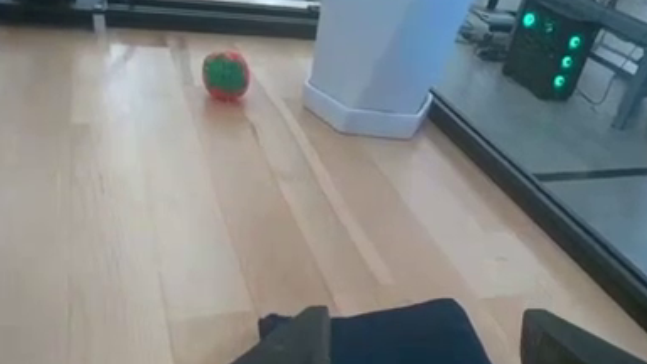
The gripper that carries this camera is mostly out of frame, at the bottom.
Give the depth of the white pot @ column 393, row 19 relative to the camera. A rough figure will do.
0.45 m
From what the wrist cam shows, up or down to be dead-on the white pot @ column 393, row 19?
Up
